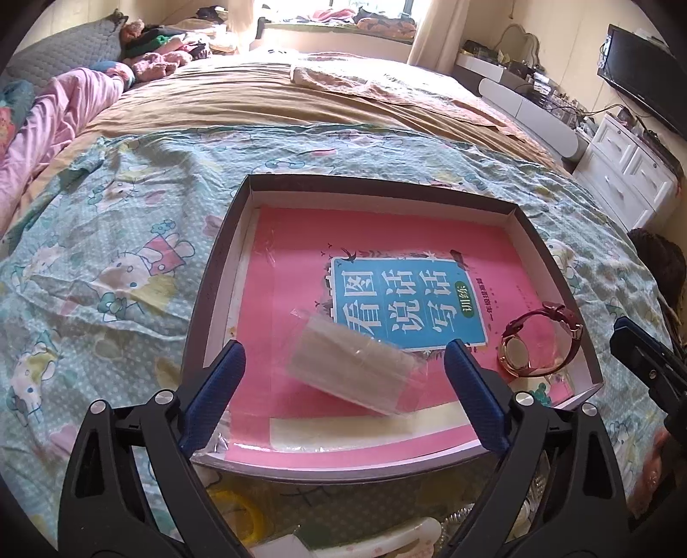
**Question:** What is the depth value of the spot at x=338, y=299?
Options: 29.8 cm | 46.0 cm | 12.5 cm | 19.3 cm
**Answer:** 19.3 cm

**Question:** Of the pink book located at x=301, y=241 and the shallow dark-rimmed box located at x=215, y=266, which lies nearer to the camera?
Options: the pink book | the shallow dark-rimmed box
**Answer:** the shallow dark-rimmed box

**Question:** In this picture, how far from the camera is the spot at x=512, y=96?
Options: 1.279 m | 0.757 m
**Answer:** 1.279 m

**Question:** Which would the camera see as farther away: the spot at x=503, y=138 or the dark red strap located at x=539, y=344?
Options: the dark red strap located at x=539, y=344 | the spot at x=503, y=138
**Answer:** the spot at x=503, y=138

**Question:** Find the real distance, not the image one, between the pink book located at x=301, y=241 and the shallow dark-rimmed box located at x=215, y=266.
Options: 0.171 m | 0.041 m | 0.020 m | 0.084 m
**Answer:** 0.084 m

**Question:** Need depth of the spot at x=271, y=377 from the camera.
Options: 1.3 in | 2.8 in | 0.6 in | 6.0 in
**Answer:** 6.0 in

